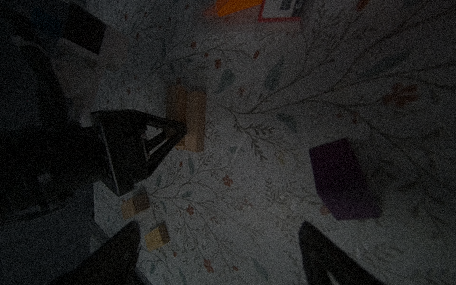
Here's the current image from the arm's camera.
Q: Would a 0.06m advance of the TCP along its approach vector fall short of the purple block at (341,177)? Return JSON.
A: {"result": false}
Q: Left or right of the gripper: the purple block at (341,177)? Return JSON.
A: {"result": "right"}
